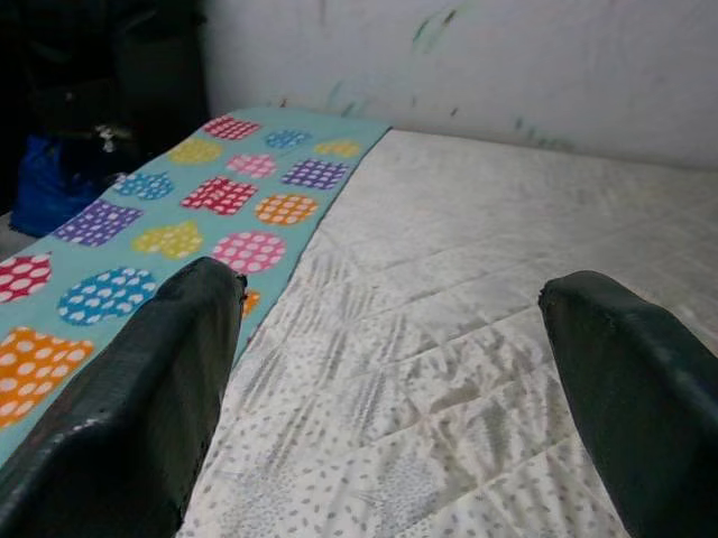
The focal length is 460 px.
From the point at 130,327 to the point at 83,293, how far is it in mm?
754

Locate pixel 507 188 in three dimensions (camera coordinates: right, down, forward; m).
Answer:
(0.341, -0.182, 1.057)

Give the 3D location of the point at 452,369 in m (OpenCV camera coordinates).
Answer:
(0.122, 0.136, 0.607)

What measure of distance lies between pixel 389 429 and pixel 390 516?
0.10m

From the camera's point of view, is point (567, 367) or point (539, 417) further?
point (539, 417)

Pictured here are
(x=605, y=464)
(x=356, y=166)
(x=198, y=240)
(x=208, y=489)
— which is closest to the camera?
(x=605, y=464)

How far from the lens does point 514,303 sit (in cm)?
72.5

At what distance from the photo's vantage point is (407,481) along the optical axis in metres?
0.48

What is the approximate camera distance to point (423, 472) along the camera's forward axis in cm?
48.7

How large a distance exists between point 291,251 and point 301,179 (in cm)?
28.0

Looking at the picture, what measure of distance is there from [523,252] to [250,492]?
617 mm

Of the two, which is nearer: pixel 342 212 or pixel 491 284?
pixel 491 284

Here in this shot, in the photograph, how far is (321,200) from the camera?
0.97m

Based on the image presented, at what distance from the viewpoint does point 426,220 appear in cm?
92.8

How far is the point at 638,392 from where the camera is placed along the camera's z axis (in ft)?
0.23

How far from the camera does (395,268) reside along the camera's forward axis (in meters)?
0.79

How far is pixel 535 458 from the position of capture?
505 mm

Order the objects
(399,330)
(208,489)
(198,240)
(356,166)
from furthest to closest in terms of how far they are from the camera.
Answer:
(356,166), (198,240), (399,330), (208,489)

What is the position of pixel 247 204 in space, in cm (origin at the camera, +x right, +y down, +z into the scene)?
(-23.4, -13.0, 94.3)

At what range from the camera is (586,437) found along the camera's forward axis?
8.8cm

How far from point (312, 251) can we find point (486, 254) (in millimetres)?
316

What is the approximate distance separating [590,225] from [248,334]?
28.32 inches

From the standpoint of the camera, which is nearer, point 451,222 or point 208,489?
point 208,489
